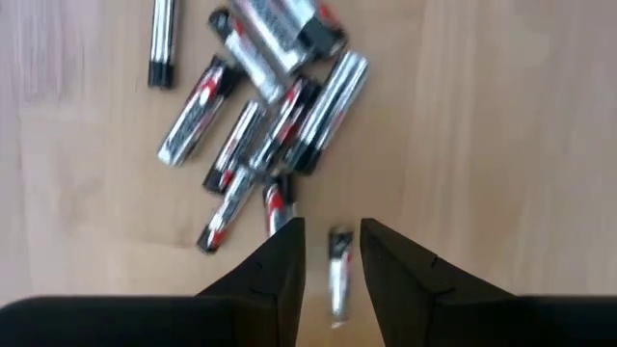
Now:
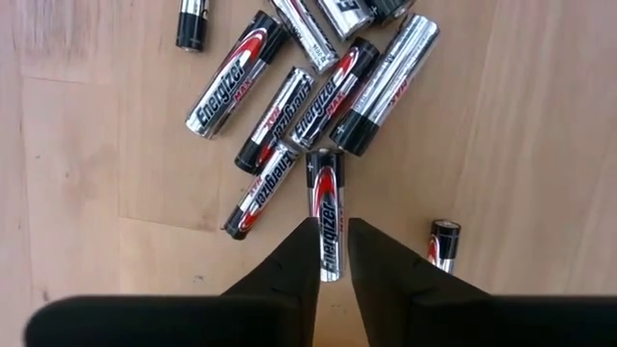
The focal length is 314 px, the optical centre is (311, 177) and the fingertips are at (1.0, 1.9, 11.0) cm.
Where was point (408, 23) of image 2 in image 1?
[341, 60]
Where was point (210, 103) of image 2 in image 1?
[176, 136]
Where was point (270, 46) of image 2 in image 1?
[226, 84]
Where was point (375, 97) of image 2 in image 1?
[318, 124]
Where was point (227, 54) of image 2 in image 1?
[189, 93]
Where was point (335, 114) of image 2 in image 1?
[286, 139]
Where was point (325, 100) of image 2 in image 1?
[275, 129]
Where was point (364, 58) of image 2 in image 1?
[306, 91]
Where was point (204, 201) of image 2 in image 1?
[178, 222]
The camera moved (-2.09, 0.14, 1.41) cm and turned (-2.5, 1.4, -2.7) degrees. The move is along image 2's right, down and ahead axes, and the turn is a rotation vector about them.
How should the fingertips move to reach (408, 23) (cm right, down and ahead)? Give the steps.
Match in image 1: (341, 60)
Lens distortion: small
Corrected for the turn = (341, 60) rotated by (2.5, -1.4, 2.7) degrees = (340, 46)
Shift in x = 340 - 408 = -68 px
Pixels from centre = 340 - 311 = 29 px
Depth = (focal length * move right - pixels from centre * move ahead) / shift = (314 * (-2.09) - 29 * 1.41) / (-68) = (-656.26 - 40.89) / (-68) = -697.15 / (-68) = 10.3 cm
Right of the camera = (x - centre x) * depth / focal length = (408 - 311) * 10.3 / 314 = 3.2 cm
Down from the camera = (y - centre y) * depth / focal length = (23 - 177) * 10.3 / 314 = -5.1 cm
Offset = (right, down, depth) - fingertips = (3.2, -5.1, 10.3) - (1.0, 1.9, 11.0) = (2.2, -7.0, -0.7) cm
Is that point where the fingertips would close? no
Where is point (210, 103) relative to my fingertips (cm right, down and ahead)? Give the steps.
Match in image 1: (176, 136)
Lens distortion: small
Corrected for the turn = (176, 136) rotated by (2.5, -1.4, 2.7) degrees = (168, 115)
Shift in x = 168 - 210 = -42 px
Pixels from centre = 168 - 311 = -143 px
Depth = (focal length * move right - pixels from centre * move ahead) / shift = (314 * (-2.09) - (-143) * 1.41) / (-42) = (-656.26 - (-201.63)) / (-42) = -454.63 / (-42) = 10.8 cm
Right of the camera = (x - centre x) * depth / focal length = (210 - 311) * 10.8 / 314 = -3.5 cm
Down from the camera = (y - centre y) * depth / focal length = (103 - 177) * 10.8 / 314 = -2.5 cm
Offset = (right, down, depth) - fingertips = (-3.5, -2.5, 10.8) - (1.0, 1.9, 11.0) = (-4.5, -4.4, -0.2) cm
Is that point where the fingertips would close? no
